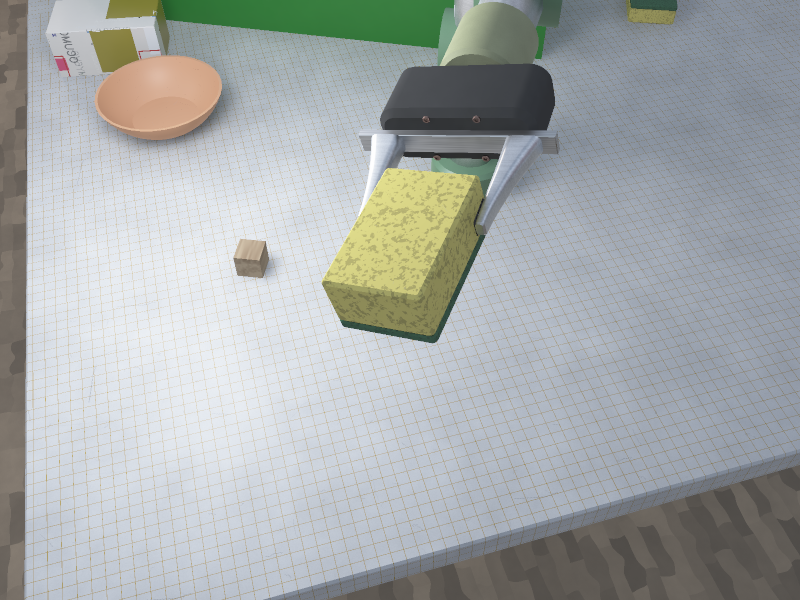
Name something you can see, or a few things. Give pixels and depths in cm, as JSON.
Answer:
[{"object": "sponge", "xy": [407, 254], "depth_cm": 45.1}, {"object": "block", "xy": [251, 258], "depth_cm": 77.0}]

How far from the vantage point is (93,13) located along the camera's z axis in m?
0.976

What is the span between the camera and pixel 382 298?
17.39 inches

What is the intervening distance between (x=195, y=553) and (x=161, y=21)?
667mm

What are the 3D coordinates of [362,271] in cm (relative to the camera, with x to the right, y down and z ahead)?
(-2.0, -1.6, 45.1)

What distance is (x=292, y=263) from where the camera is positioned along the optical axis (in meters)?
0.800

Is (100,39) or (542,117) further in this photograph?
(100,39)

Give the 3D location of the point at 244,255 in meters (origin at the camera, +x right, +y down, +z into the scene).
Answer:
(-0.145, -0.042, 0.773)

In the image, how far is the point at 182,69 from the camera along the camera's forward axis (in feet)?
3.150

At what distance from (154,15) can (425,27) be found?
32.2 centimetres

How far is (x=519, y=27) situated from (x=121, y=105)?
21.50 inches

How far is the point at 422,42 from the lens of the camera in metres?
1.028

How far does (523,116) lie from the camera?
19.96 inches

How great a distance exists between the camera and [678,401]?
0.696 meters

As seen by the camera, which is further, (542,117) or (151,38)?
(151,38)

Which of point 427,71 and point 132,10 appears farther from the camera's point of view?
point 132,10

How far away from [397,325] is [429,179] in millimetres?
91

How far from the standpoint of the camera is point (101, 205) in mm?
854
